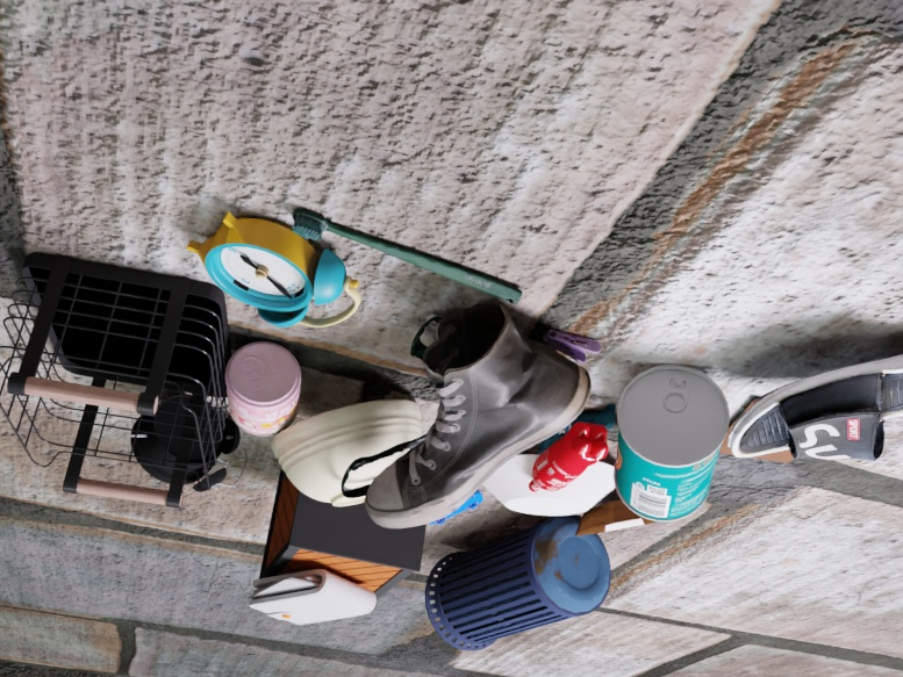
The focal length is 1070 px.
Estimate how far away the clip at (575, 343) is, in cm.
93.1
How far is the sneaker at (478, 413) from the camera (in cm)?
92.2
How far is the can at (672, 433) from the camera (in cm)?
100.8
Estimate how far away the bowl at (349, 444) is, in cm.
105.8
